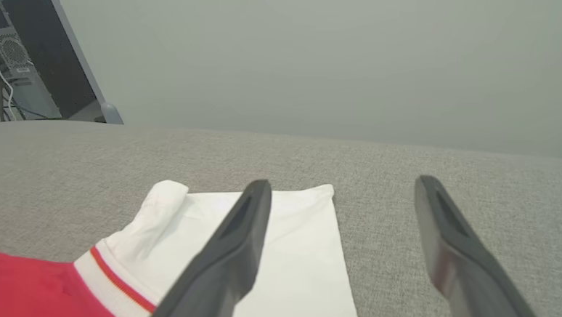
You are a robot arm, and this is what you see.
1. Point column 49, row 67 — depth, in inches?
That's 49.3 in.
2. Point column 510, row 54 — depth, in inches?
That's 17.8 in.
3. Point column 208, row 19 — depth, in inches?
That's 24.3 in.
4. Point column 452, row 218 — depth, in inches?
That's 3.4 in.
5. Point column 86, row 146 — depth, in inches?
That's 15.4 in.
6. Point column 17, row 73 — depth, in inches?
That's 47.5 in.
